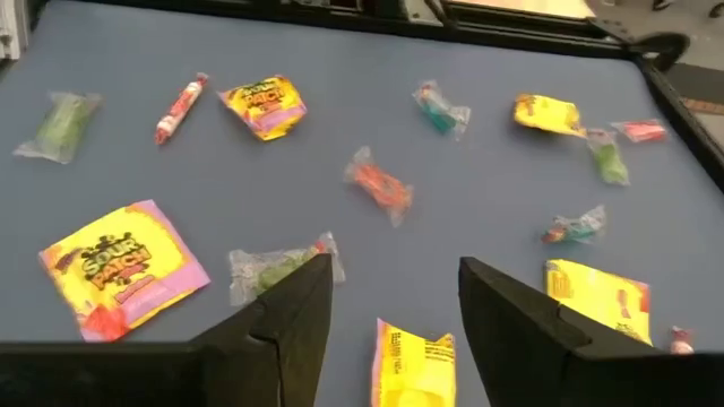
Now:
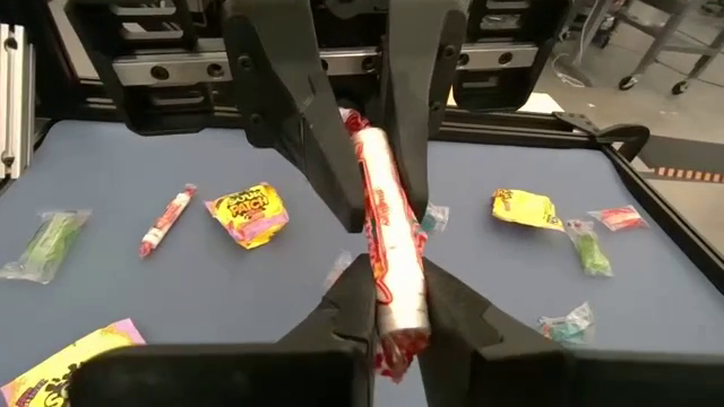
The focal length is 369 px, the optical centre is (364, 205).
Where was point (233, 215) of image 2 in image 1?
[248, 106]
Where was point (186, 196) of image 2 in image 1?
[198, 85]
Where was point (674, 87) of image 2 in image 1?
[713, 9]
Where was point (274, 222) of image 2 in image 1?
[291, 113]
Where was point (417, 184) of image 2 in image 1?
moved
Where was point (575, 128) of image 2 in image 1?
[608, 36]
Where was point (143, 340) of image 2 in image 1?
[167, 220]
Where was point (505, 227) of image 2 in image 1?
[525, 132]
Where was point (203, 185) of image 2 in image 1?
[214, 76]
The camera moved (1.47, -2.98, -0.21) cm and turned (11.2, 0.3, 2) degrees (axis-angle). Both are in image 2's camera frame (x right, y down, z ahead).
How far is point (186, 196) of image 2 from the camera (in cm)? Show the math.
Same point in image 1: (198, 85)
Lens distortion: small
Corrected for the turn = (198, 85) rotated by (-11.2, -0.3, -2) degrees = (200, 166)
Disparity in y = 166 - 196 = -30 px
Pixels from centre = 166 - 205 = -39 px
Depth = (focal length * move down - pixels from centre * move ahead) / disparity = (369 * (-2.98) - (-39) * (-0.21)) / (-30) = (-1099.62 - 8.19) / (-30) = -1107.81 / (-30) = 36.9 cm
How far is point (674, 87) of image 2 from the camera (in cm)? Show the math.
Same point in image 1: (713, 9)
Lens distortion: small
Corrected for the turn = (713, 9) rotated by (-11.2, -0.3, -2) degrees = (676, 84)
Disparity in y = 84 - 87 = -3 px, too small to triangulate
Depth by eye: about 316.6 cm
